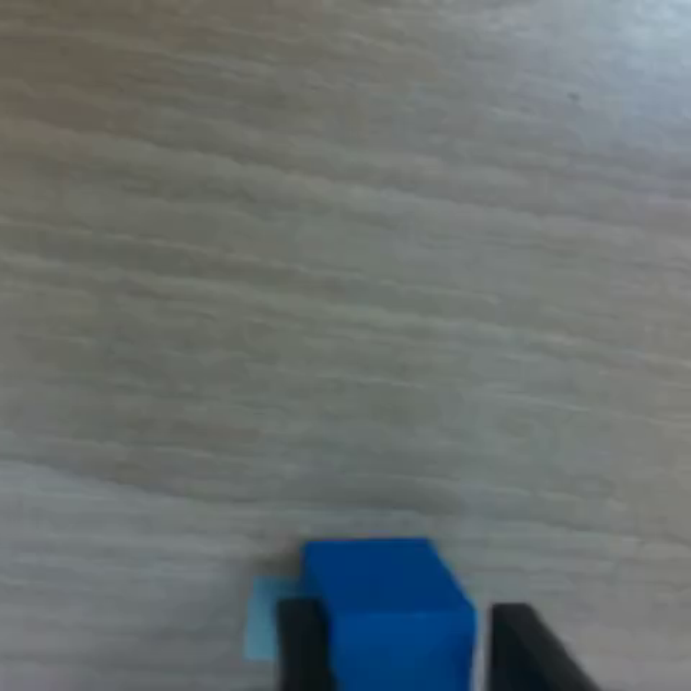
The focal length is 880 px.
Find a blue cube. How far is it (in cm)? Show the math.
Position in the image: (400, 615)
Edge pixels: (327, 614), (474, 614)
Apparent span = 474 - 327 = 147 px
True span: about 2.3 cm
Depth = focal length * true span / apparent span = 880 * 2.3 / 147 = 13.8 cm
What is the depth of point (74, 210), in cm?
14.6
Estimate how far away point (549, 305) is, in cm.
16.0
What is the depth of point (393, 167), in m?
0.150
